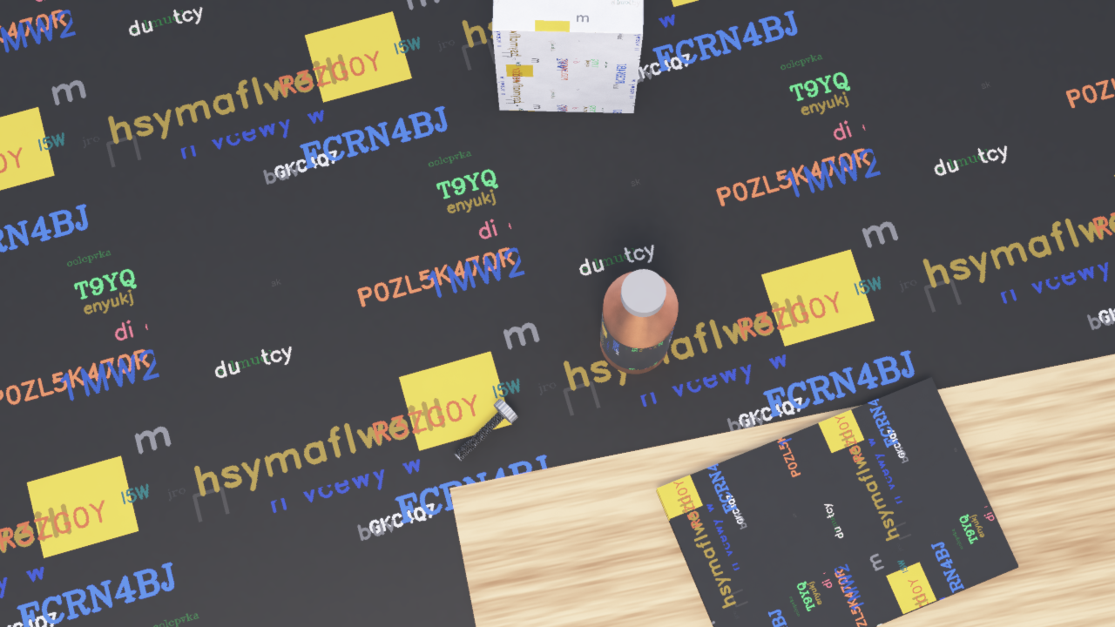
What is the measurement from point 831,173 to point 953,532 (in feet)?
0.94

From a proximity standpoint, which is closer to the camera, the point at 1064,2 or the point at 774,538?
the point at 774,538

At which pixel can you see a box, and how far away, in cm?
(567, 54), 129.8 cm

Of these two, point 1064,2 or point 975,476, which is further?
point 1064,2

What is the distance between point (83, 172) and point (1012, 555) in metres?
0.75

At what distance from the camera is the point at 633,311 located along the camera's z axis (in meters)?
1.23

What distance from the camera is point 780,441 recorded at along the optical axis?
134.4 cm

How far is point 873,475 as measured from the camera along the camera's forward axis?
52.66 inches

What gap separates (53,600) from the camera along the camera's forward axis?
132.8cm

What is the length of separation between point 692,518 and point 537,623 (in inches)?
5.31

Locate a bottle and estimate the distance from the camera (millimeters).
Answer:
(638,321), 1246 millimeters

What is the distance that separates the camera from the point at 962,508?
4.371 feet

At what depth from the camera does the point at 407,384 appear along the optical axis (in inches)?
53.75

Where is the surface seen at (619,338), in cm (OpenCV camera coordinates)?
(4.3, 1.7, 127.0)

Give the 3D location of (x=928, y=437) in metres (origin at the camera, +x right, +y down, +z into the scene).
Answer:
(0.271, 0.091, 1.344)

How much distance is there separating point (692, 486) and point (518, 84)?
0.32 m

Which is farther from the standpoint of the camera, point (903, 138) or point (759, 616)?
point (903, 138)

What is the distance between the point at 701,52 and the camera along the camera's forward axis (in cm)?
142.6

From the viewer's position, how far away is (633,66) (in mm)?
1318
